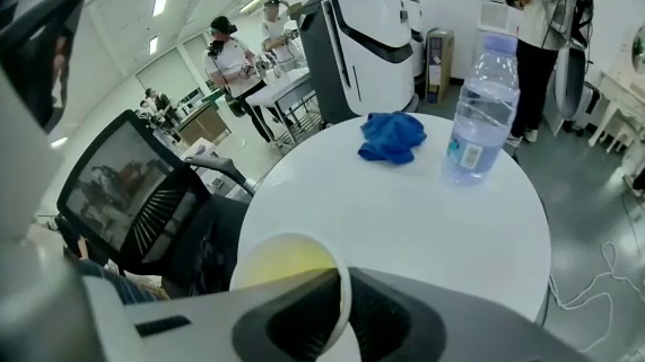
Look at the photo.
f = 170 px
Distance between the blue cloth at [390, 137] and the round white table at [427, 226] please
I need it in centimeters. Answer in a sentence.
The blue cloth at [390, 137] and the round white table at [427, 226] sit about 14.7 cm from each other.
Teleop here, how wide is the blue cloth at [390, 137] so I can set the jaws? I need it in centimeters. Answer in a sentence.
A gripper closing on the blue cloth at [390, 137] needs an opening of about 11.3 cm.
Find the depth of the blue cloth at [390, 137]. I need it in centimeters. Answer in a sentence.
The blue cloth at [390, 137] lies at roughly 26.2 cm from the camera.
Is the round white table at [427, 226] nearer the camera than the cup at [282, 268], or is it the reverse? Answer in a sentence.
Between the round white table at [427, 226] and the cup at [282, 268], the one closer to the camera is the cup.
